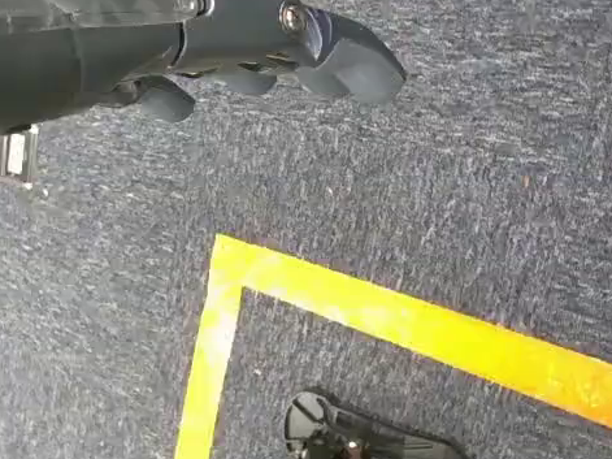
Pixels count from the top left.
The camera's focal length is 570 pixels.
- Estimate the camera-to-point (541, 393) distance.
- 51.8 cm.
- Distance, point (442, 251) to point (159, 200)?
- 34.9 cm.
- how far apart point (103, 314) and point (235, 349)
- 21.2 cm.
